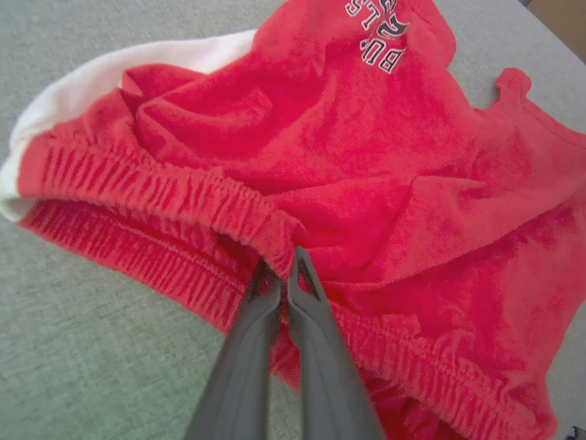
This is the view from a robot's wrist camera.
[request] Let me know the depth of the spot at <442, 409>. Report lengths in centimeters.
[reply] 11.2
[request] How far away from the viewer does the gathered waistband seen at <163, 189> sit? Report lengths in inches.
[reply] 4.1
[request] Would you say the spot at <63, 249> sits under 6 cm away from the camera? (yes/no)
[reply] No
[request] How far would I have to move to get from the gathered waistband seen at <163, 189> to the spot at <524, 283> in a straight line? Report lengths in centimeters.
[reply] 18.7
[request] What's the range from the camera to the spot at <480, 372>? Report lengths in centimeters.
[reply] 12.7
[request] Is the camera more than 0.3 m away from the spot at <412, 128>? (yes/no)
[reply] No
